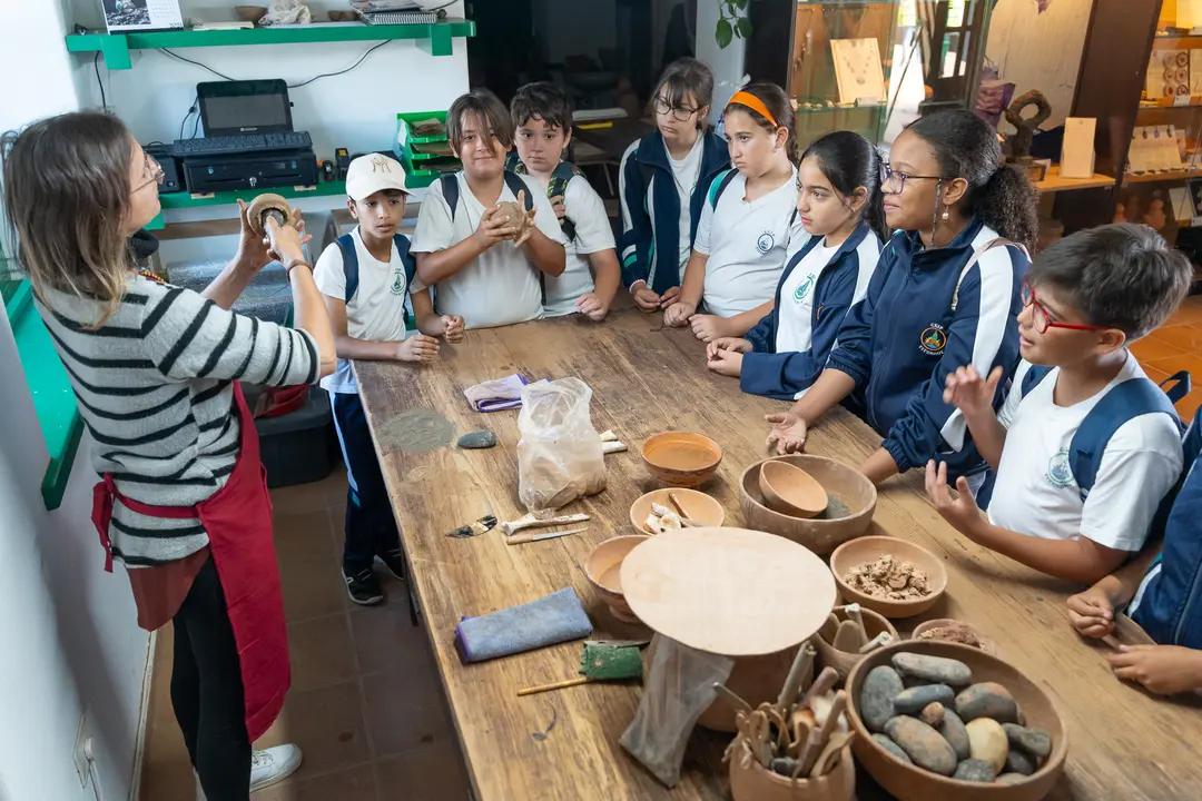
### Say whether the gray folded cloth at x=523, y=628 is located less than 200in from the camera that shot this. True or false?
true

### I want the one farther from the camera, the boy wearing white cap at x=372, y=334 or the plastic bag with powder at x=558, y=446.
That's the boy wearing white cap.

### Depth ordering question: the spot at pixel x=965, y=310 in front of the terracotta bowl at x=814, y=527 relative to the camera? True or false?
false

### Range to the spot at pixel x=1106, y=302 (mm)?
About 2209mm from the camera.

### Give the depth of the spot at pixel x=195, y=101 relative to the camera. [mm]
It's roughly 4572mm from the lens.

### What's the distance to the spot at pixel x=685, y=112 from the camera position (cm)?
Somewhere near 381.7cm.

